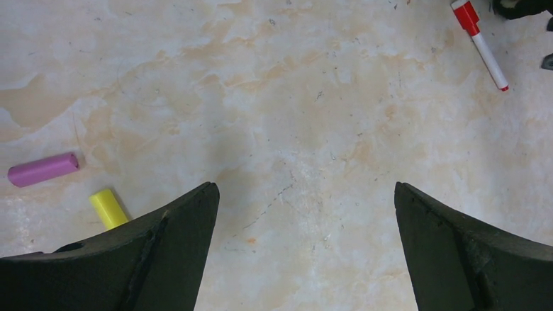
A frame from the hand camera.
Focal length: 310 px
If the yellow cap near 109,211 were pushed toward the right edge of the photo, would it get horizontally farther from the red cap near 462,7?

No

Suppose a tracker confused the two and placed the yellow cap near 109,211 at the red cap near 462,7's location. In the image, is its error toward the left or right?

Right

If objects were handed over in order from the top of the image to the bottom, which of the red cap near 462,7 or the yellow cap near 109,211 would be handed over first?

The red cap

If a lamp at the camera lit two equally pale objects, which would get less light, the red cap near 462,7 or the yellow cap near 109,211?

The red cap

